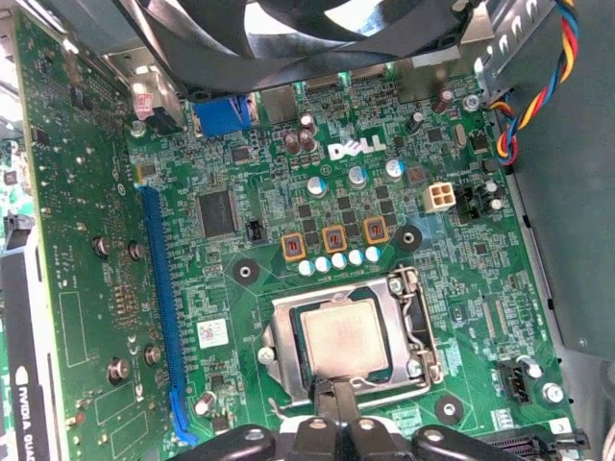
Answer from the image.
| farther from lens, pixel (555, 228) or pixel (82, 371) | Pixel (555, 228) |
| distance camera to pixel (413, 409) | 161 millimeters |
| est. distance pixel (413, 409) to pixel (169, 376) | 104 millimeters |
| pixel (169, 376) camera distance | 157 millimeters |
| pixel (543, 192) distance from lens | 162 millimeters |
| distance from camera to pixel (581, 398) | 167 millimeters |
| pixel (457, 331) distance from lens | 165 millimeters |
| straight-line distance pixel (581, 398) to pixel (555, 228) | 78 millimeters |
